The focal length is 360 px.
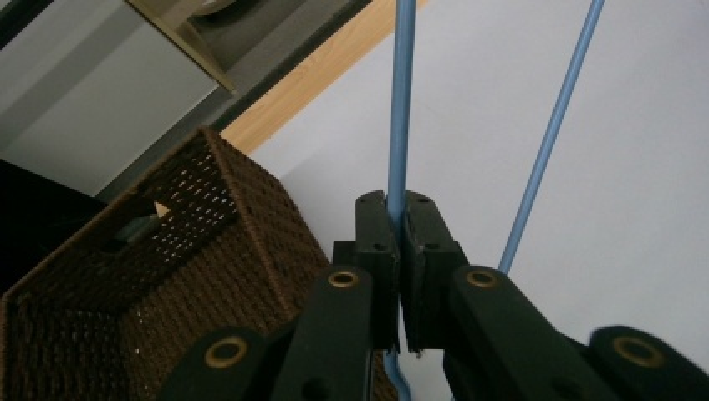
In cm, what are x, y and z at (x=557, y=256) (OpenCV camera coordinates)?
(15.8, 4.4, 28.2)

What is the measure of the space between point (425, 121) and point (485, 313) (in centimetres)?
33.4

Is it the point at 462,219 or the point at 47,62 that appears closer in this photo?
the point at 462,219

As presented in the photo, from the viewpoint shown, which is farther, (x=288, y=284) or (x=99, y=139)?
(x=99, y=139)

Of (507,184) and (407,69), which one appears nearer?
(407,69)

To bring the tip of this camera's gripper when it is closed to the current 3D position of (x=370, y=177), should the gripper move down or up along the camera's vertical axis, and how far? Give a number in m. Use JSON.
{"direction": "up", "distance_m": 0.031}

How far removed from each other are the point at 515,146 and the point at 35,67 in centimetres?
138.6

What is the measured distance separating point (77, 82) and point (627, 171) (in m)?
1.468

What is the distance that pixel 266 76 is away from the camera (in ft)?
4.798

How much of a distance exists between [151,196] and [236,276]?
0.118 meters

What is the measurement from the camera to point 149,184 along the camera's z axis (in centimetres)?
33.7

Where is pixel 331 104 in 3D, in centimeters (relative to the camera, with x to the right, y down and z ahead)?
(-2.8, -11.5, 43.5)

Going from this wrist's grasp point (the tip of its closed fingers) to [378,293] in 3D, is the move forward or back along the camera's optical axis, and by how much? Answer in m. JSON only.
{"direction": "back", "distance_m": 0.033}

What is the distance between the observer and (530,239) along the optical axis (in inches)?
11.59

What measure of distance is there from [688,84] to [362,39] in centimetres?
34.4

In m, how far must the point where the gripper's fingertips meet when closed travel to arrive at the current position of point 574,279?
0.229

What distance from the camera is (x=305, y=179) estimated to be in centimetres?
40.8

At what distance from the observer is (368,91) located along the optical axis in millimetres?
420

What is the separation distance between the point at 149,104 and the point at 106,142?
22.3 cm

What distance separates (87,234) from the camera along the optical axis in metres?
0.339

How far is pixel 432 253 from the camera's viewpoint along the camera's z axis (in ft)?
0.254

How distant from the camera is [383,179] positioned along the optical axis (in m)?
0.369

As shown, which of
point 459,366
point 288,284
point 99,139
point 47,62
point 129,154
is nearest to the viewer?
point 459,366

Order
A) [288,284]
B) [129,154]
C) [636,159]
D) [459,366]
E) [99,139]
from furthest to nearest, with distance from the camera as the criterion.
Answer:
[129,154] → [99,139] → [636,159] → [288,284] → [459,366]

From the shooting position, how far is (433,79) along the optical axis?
0.390 m

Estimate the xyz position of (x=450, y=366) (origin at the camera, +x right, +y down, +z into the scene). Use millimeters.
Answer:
(21, 36, 78)

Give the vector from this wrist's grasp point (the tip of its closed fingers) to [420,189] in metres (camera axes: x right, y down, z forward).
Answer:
(0.053, -0.018, 0.235)
